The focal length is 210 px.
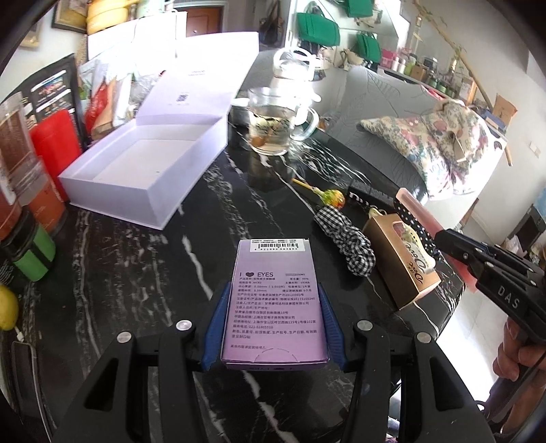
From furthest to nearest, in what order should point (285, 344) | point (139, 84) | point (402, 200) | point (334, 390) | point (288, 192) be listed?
point (139, 84) → point (288, 192) → point (402, 200) → point (334, 390) → point (285, 344)

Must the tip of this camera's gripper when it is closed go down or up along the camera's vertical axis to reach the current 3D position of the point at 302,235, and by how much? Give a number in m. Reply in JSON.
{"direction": "up", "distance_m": 0.030}

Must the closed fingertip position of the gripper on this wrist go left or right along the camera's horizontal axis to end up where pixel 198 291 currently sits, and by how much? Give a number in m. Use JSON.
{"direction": "left", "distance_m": 0.068}

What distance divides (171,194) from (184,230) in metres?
0.050

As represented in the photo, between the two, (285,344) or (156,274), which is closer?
(285,344)

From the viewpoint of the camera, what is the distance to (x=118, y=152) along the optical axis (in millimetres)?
323

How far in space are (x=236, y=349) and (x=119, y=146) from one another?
44.1 cm

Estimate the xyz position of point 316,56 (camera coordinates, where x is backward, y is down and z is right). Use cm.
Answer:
(-146.4, -168.7, 42.9)

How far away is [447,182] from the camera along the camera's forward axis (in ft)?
1.146

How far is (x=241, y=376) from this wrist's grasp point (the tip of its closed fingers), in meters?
0.082

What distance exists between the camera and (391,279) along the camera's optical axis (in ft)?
0.619

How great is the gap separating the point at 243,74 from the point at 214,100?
92 millimetres

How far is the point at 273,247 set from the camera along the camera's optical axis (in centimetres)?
14.2

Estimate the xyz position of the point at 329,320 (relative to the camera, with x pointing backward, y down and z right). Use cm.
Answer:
(-9.0, 4.2, 2.7)

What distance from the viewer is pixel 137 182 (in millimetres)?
270

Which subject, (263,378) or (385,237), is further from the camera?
(385,237)

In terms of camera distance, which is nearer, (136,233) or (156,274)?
(156,274)

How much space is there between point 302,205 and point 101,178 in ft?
1.151

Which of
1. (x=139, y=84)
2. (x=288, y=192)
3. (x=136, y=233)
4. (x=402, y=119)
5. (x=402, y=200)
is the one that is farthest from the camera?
(x=402, y=119)

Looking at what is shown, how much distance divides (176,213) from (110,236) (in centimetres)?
9.5

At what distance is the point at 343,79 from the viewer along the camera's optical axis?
185.8 centimetres

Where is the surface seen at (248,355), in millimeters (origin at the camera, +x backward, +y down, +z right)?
(-85, 58, -11)

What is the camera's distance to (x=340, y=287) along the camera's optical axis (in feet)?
0.641

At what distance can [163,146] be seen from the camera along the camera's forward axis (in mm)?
348

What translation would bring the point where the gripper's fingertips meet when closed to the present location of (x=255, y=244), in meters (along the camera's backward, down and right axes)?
(-0.014, -0.025, -0.011)

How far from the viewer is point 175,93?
1.102 feet

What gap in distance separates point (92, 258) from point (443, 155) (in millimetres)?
653
